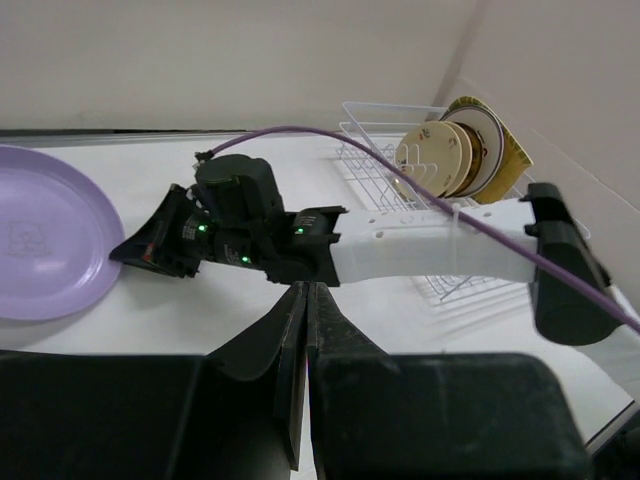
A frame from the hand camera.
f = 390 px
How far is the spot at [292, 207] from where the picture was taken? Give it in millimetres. About 662 mm
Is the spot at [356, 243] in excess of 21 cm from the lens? Yep
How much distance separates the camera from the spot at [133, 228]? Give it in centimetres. About 53.3 cm
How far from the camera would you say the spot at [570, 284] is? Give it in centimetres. About 30.1 cm
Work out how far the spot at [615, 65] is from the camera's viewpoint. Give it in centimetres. About 69.3 cm
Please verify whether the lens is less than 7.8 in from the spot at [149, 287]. Nope
